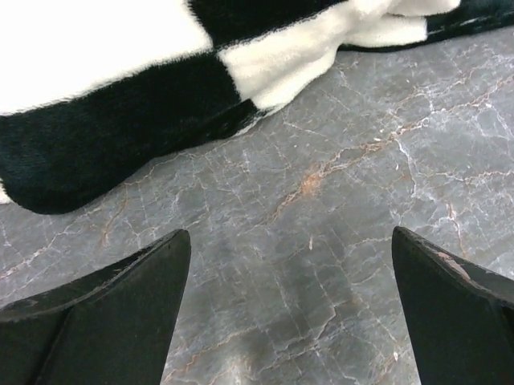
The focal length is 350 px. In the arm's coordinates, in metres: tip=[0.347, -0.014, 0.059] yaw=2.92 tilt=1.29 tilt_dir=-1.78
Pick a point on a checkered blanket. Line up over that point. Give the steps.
Checkered blanket: pixel (98, 84)
Going straight down, the gripper lands at: (294, 260)
Gap right in the image ≈ -0.072 m
Gap up in the image ≈ 0.049 m
Image right, in the arm's axes = (cos(yaw), sin(yaw)) = (cos(2.92), sin(2.92)) = (-0.976, 0.220)
Image up, in the arm's axes = (-sin(yaw), cos(yaw)) = (-0.220, -0.976)
Move = gap right · image right + gap up · image up = -0.072 · (-0.976, 0.220) + 0.049 · (-0.220, -0.976) = (0.059, -0.064) m
Target = tip + move = (0.347, -0.014) + (0.059, -0.064) = (0.406, -0.078) m
Distance to move = √(0.059² + (-0.064)²) = 0.087 m
Lined up to begin with (within 0.02 m)? 0.087 ≥ 0.02, so no
